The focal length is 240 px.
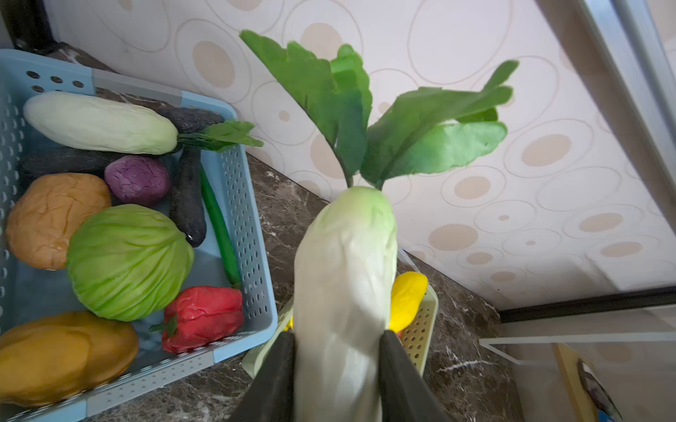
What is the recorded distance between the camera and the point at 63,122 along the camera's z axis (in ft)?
0.74

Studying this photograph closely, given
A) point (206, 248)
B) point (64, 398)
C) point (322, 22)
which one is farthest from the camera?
point (206, 248)

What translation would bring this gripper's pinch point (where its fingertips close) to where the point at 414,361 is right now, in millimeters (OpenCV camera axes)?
(124, 169, 275)

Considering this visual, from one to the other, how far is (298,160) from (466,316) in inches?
22.62

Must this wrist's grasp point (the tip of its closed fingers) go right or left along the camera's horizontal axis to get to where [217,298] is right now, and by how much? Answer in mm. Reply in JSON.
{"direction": "left", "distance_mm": 124}

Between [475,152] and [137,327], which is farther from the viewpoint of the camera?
[137,327]

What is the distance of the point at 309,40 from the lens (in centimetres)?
29.8

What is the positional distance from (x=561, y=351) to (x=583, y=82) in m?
0.49

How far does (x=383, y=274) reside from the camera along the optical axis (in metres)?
0.09

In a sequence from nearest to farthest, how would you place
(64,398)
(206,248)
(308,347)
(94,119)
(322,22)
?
(308,347) < (64,398) < (94,119) < (322,22) < (206,248)

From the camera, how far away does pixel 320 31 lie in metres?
0.29

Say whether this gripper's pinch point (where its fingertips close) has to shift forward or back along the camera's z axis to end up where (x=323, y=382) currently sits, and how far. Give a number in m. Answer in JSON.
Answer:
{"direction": "back", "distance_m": 0.020}

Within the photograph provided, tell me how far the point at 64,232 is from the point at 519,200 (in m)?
0.63

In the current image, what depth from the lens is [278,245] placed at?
0.39 metres

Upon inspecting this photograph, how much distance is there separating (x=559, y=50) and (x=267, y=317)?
1.400ft

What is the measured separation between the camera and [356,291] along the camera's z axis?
8.1 centimetres

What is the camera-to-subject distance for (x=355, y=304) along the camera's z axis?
80 mm

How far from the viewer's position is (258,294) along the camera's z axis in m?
0.27

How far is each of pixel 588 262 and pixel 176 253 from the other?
78.7 cm

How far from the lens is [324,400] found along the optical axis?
0.07 metres

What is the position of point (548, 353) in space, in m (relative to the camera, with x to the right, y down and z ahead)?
(0.589, 0.370, 0.651)

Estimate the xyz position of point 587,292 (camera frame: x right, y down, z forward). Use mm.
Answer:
(658, 198, 615)

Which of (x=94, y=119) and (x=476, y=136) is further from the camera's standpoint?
(x=94, y=119)

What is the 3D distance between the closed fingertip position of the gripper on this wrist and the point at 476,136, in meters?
0.10

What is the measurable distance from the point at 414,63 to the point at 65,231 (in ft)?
1.32

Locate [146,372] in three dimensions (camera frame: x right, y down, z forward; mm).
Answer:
(-160, 128, 199)

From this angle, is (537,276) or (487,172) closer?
(487,172)
